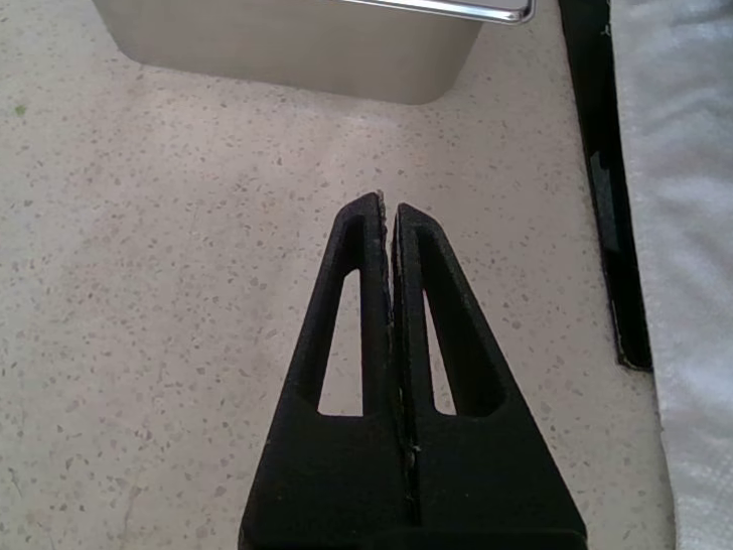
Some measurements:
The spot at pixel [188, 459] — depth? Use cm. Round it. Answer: 27 cm.
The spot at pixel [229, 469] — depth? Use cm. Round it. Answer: 27 cm.
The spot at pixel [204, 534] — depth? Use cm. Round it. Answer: 26 cm.
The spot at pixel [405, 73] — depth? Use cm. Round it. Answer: 33 cm.
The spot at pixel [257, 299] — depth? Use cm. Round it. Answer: 31 cm.
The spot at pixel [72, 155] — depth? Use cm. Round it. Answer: 34 cm.
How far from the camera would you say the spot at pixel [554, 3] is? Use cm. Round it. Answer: 42 cm.
